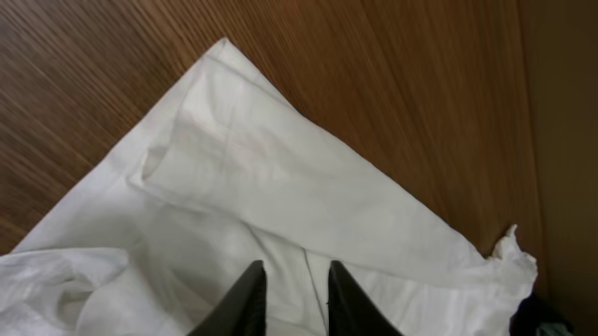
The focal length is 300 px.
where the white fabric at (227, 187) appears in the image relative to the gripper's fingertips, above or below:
Above.
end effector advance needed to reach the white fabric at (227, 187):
76 millimeters.
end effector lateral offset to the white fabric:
39 millimeters to the left.
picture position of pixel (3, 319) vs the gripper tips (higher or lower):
Lower.
